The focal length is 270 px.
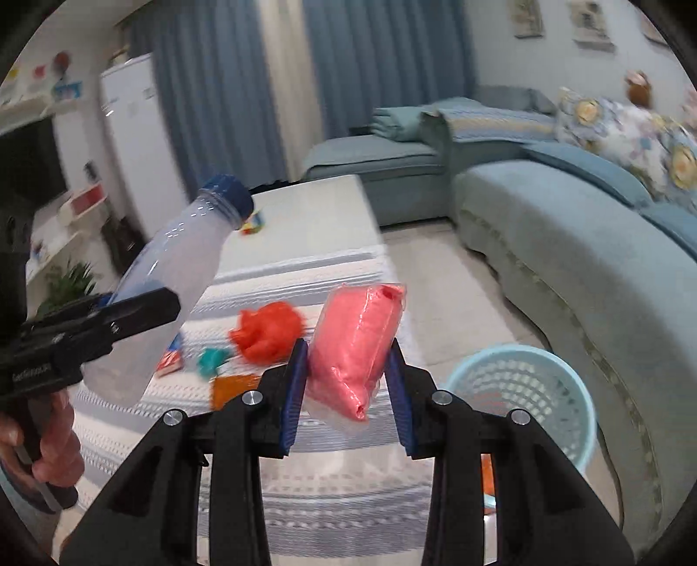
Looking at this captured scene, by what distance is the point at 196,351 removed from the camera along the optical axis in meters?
0.40

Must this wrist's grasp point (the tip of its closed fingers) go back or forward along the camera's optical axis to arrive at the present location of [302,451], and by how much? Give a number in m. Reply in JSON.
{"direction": "forward", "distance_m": 0.121}

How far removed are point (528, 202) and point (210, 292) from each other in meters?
0.91

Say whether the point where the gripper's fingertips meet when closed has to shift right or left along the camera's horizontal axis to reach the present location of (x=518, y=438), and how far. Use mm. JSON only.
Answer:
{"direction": "right", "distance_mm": 47}

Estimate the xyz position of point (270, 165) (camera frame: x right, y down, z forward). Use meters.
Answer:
(-0.674, -1.019, 2.108)

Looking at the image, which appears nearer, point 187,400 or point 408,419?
point 408,419

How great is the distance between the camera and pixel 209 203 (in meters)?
0.14

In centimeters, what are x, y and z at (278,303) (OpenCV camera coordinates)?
(-11.1, 3.3, 41.9)

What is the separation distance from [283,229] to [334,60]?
188.9cm

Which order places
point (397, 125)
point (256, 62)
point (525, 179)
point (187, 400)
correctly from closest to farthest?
1. point (187, 400)
2. point (525, 179)
3. point (397, 125)
4. point (256, 62)

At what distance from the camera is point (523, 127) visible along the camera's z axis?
91.9cm

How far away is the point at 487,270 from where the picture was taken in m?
1.05

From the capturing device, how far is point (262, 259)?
61.9cm

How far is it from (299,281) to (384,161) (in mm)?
926

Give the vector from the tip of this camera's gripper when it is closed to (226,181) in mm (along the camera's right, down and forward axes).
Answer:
(-76, -99, 17)

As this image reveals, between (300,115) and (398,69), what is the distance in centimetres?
93.3

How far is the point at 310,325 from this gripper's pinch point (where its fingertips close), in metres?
0.29

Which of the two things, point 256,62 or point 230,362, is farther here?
point 256,62

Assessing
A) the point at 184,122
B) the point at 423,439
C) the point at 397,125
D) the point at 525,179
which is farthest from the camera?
the point at 184,122

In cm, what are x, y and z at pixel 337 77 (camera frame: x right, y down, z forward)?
(-8.8, -169.0, 173.6)

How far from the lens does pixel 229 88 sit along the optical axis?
1643mm

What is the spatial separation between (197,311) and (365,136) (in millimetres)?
1754

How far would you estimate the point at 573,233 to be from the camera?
1.621 ft

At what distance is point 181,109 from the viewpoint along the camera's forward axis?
5.386ft

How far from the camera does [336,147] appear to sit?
1529 mm

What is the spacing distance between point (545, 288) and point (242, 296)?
31.62 inches
